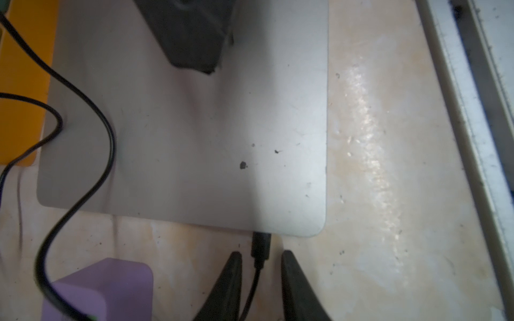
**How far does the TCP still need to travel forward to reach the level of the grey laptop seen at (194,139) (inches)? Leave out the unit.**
1.7

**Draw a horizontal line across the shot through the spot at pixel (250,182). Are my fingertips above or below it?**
below

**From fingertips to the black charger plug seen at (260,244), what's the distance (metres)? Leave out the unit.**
0.009

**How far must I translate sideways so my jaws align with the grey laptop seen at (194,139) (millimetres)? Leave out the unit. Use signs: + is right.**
-40

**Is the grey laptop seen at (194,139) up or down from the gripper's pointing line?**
up

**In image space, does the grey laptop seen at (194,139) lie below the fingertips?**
no

